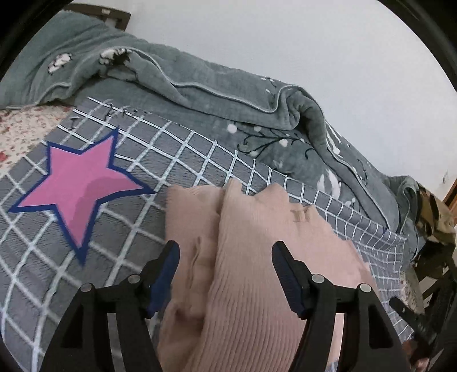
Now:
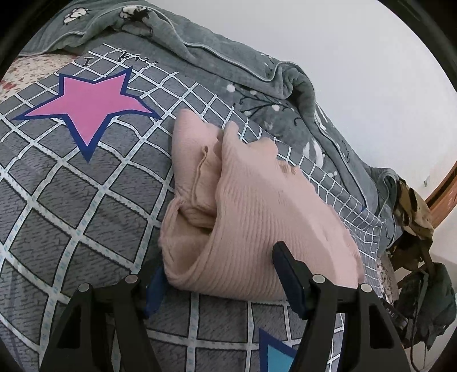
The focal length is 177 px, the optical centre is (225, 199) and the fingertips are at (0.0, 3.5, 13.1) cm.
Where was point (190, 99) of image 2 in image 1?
[186, 156]
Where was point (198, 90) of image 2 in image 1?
[195, 141]
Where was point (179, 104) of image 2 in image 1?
[173, 166]
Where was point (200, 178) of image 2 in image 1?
[191, 281]
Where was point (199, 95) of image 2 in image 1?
[196, 148]
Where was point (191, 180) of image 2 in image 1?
[182, 282]
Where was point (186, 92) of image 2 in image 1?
[181, 148]
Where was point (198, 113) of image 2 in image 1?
[196, 172]
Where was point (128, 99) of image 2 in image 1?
[116, 175]
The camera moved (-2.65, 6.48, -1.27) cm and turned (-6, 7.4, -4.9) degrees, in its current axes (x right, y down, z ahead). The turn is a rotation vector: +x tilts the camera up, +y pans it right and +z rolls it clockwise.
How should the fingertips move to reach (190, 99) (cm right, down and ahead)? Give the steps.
Same point in image 1: (186, 156)
Lens distortion: too large to triangulate
Estimated depth ≈ 24.5 cm
Right of the camera ≈ -5.5 cm
Down from the camera ≈ -15.9 cm
Offset = (right, down, depth) − fingertips = (-5.5, -15.9, 24.5) − (0.0, 3.5, 13.1) = (-5.5, -19.4, 11.4) cm
Between the fingers? no
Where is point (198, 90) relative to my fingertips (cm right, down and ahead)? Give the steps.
Same point in image 1: (195, 141)
Lens distortion: too large to triangulate
Estimated depth ≈ 26.4 cm
Right of the camera ≈ -4.7 cm
Down from the camera ≈ -19.0 cm
Offset = (right, down, depth) − fingertips = (-4.7, -19.0, 26.4) − (0.0, 3.5, 13.1) = (-4.7, -22.5, 13.3) cm
Between the fingers? no
